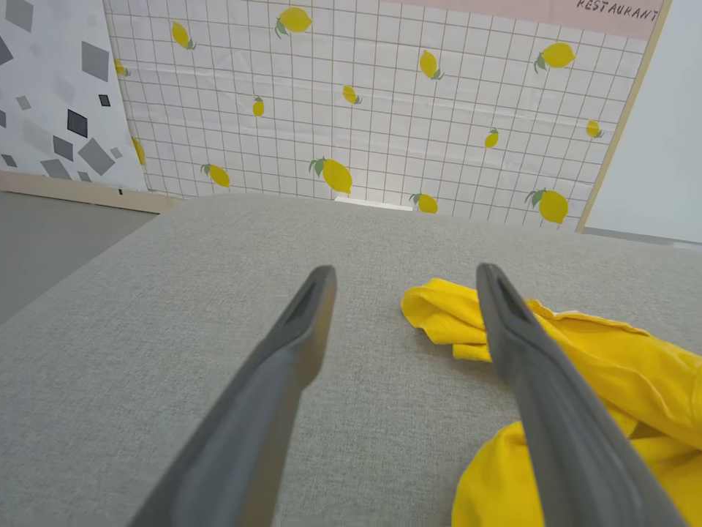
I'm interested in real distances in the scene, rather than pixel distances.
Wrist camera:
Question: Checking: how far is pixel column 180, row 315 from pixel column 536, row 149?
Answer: About 84.2 cm, straight-line.

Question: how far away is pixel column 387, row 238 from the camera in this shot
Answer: Around 37.6 cm.

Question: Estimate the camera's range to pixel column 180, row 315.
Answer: Around 27.7 cm.

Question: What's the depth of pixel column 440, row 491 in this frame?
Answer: 17.7 cm or so.

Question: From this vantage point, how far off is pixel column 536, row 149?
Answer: Looks like 80.5 cm.

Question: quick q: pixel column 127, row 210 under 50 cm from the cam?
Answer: No.

